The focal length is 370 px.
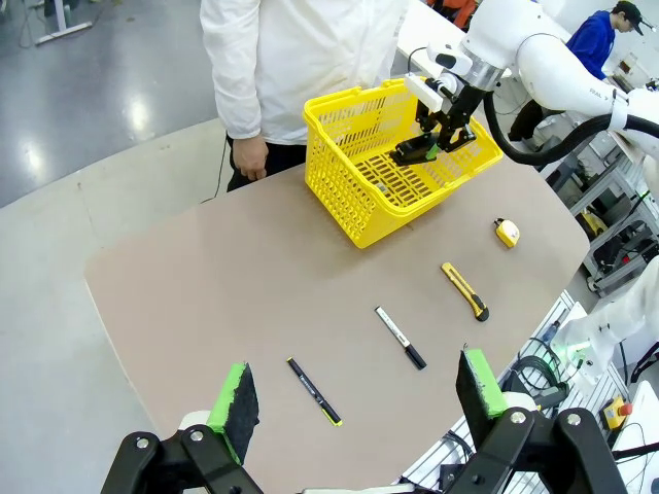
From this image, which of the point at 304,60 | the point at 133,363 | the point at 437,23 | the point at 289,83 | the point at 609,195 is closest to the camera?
the point at 133,363

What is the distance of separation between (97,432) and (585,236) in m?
1.814

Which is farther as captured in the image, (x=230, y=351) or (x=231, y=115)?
(x=231, y=115)

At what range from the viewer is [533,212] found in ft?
3.053

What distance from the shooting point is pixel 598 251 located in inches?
83.29

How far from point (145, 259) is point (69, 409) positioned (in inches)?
40.19

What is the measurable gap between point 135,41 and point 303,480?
2841 mm

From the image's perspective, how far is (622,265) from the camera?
201.7 cm

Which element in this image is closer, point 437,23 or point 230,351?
point 230,351

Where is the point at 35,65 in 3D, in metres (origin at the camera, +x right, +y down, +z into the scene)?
(-2.106, -1.341, 1.825)

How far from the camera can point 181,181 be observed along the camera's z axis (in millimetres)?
1706

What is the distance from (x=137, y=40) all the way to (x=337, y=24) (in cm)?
238.7

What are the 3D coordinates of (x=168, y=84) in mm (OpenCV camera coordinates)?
(-987, -1030, 2000)

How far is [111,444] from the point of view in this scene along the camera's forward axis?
3.559ft

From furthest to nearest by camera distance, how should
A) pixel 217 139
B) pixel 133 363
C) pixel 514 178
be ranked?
1. pixel 217 139
2. pixel 514 178
3. pixel 133 363

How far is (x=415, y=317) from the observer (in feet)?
2.223

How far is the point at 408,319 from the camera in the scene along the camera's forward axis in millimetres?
672

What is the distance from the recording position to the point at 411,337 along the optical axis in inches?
25.84

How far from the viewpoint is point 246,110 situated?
2.213 feet

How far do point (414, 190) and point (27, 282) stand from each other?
5.212 ft

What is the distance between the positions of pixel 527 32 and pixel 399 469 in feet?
2.337

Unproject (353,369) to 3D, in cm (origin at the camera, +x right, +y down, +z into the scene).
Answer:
(4.2, 19.7, 59.9)

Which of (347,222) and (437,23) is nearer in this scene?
(347,222)
